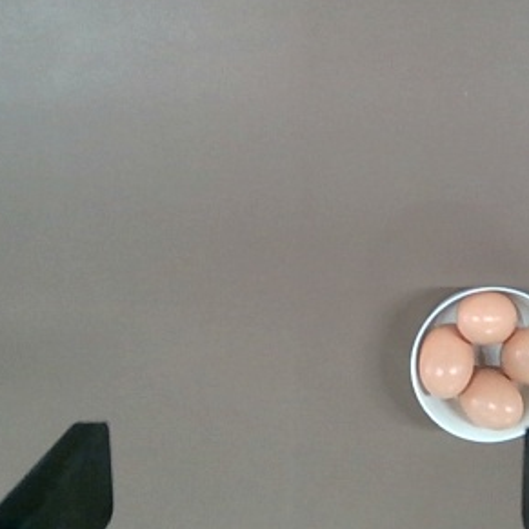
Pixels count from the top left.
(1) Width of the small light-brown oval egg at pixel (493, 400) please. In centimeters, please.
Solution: 4.3 centimetres
